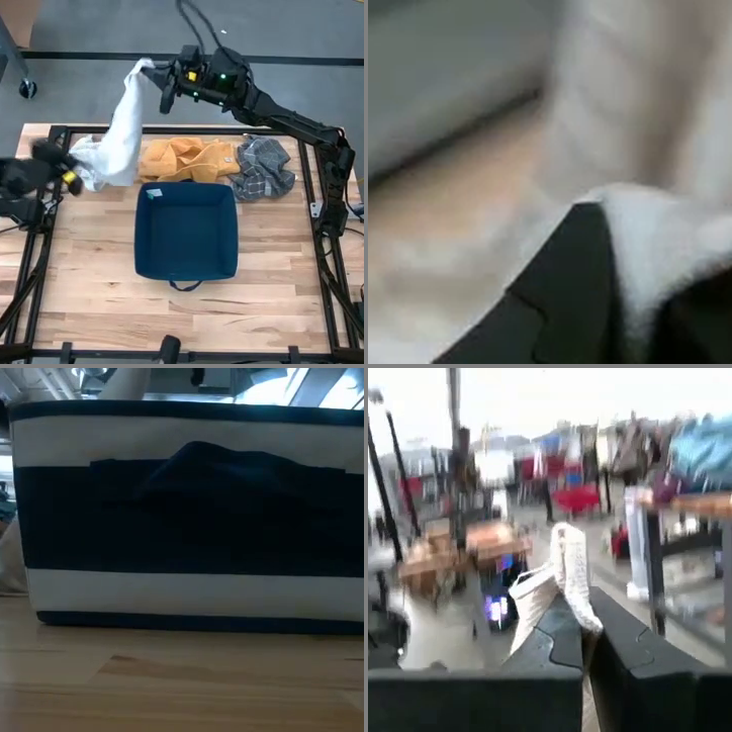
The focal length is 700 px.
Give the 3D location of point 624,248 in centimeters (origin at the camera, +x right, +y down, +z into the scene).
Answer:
(0.9, 0.8, 8.7)

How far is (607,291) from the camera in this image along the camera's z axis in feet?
0.250

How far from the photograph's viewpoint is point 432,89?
1.614 m

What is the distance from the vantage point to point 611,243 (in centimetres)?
8.8

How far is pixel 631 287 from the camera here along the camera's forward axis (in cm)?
8.3

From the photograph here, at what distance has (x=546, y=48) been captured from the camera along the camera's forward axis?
1.713m

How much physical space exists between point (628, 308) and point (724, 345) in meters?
0.022

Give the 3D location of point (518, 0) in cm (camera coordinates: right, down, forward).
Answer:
(-8.5, -48.5, 183.8)

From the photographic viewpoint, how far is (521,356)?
0.062m

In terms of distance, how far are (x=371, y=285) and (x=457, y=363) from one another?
372mm

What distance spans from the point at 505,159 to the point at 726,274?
40.6 centimetres

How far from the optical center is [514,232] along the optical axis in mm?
430

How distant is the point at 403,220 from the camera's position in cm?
45.0

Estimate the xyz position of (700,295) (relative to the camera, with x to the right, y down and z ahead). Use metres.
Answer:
(0.015, 0.011, 0.073)

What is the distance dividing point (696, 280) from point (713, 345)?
1.4 cm

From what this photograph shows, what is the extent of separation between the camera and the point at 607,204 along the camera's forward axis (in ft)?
0.333
